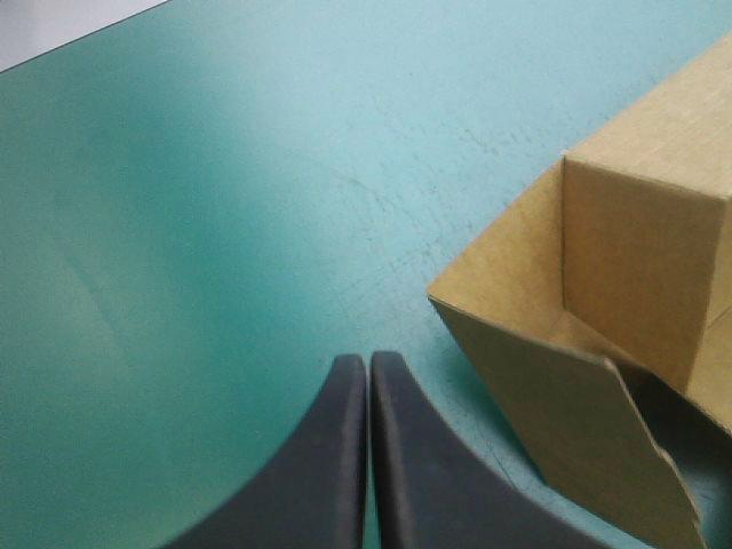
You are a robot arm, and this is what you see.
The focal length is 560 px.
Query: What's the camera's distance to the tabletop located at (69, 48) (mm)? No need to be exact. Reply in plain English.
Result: The tabletop located at (69, 48) sits 520 millimetres from the camera.
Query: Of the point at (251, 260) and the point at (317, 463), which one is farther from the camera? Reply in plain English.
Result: Comparing the point at (251, 260) and the point at (317, 463), the more distant object is the point at (251, 260).
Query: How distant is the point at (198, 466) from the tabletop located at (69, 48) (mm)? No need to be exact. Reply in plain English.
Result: The estimated distance from the point at (198, 466) to the tabletop located at (69, 48) is 388 millimetres.
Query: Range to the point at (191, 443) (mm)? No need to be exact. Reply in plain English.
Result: The distance between the lens and the point at (191, 443) is 389 millimetres.
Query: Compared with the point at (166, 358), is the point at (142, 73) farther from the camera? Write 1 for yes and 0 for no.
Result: 1
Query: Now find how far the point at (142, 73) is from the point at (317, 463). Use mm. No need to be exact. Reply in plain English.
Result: The estimated distance from the point at (142, 73) to the point at (317, 463) is 499 millimetres.
